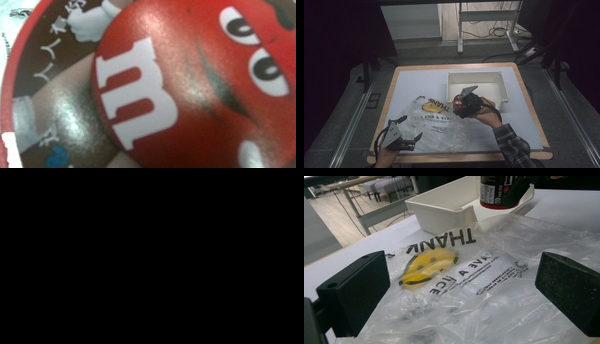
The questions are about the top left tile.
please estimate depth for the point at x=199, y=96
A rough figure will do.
It's roughly 4 cm from the lens.
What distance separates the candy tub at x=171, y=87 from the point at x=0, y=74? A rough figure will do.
I'd say 20 cm.
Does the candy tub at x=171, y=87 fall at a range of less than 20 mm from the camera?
No.
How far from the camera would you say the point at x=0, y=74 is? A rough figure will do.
The point at x=0, y=74 sits about 19 cm away.
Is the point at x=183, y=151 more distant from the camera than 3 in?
No.
